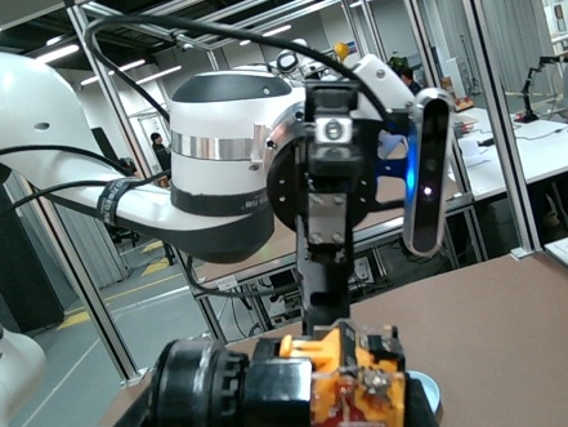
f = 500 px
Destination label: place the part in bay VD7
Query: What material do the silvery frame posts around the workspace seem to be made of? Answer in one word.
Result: Metal
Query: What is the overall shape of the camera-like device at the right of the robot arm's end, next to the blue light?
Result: It is a tall, narrow shape with rounded ends.
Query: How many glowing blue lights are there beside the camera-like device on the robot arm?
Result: There is one glowing blue light.
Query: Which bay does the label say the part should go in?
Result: Bay VD7
Query: distance camera the spot at pixel (326, 422)
Result: Somewhere near 12.2 cm.
